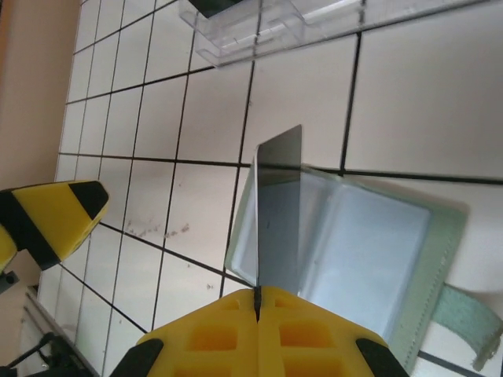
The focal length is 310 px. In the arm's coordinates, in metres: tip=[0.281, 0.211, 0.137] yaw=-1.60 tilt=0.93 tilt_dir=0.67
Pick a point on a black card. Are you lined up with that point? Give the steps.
Black card: at (279, 212)
Where the gripper would land, going straight down: (391, 278)
Error right in the picture: about 0.002 m
Error up in the picture: about 0.029 m
Picture right, in the arm's axes = (cos(yaw), sin(yaw)) = (cos(-1.60), sin(-1.60)) = (-0.029, -1.000)
Picture up, in the arm's axes = (-sin(yaw), cos(yaw)) = (1.000, -0.029)
Move = error right * picture right + error up * picture up = 0.002 * (-0.029, -1.000) + 0.029 * (1.000, -0.029) = (0.029, -0.003) m
Goal = tip + move = (0.281, 0.211) + (0.029, -0.003) = (0.310, 0.208) m
Length of the move = sqrt(0.029^2 + (-0.003)^2) = 0.029 m
Lined up (within 0.02 m)? 0.029 >= 0.02, so no
